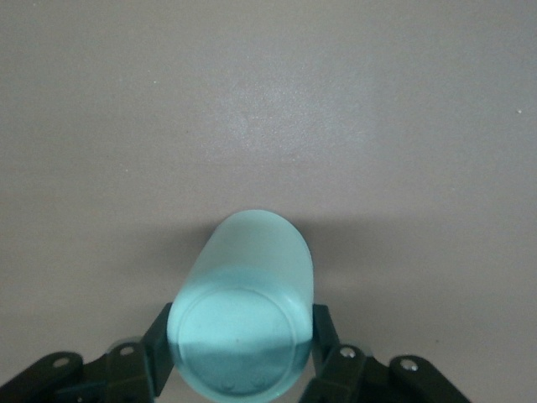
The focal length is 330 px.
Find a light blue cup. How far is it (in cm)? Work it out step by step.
Pixel: (239, 321)
Opposite edges: (173, 304), (311, 308)
Apparent size = sqrt((311 - 173)**2 + (308 - 304)**2) = 138 px
Physical size ~ 5.4 cm
Depth = focal length * physical size / apparent size = 330 * 5.4 / 138 = 12.9 cm
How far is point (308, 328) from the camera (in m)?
0.125
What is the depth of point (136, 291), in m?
0.208
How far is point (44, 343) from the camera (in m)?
0.214
